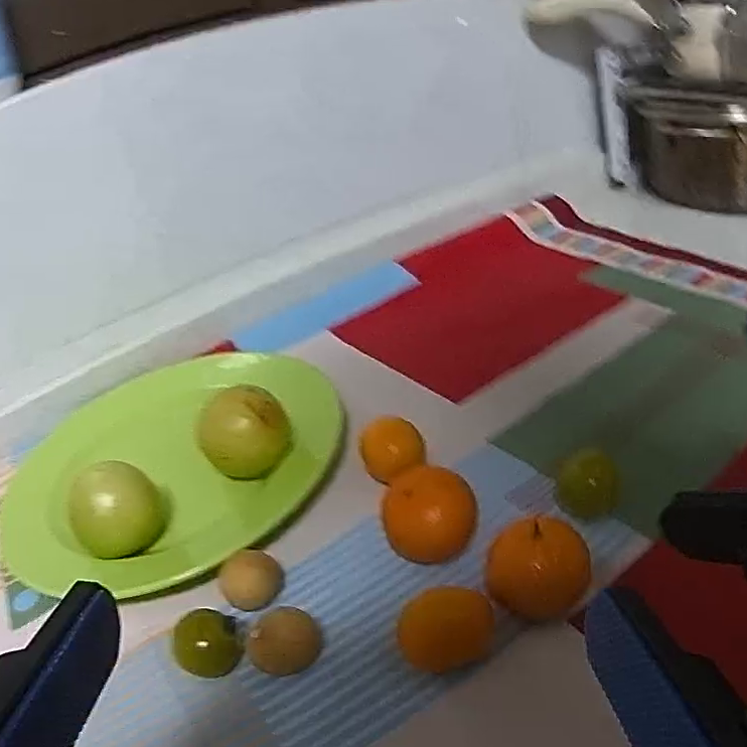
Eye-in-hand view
Hooking the metal pot at (x=709, y=159) and towing it rightward across the picture would take it which way, toward the centre or away from the centre? Format: JSON
=> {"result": "away from the centre"}
If someone claimed the metal pot at (x=709, y=159) is smaller than the larger yellow-green fruit at (x=245, y=431), would they be in error? Format: JSON
=> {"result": "yes"}
If the larger yellow-green fruit at (x=245, y=431) and the metal pot at (x=709, y=159) were each laid flat in a case, which would need the longer case, the larger yellow-green fruit at (x=245, y=431) or the metal pot at (x=709, y=159)? Format: JSON
=> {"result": "the metal pot"}
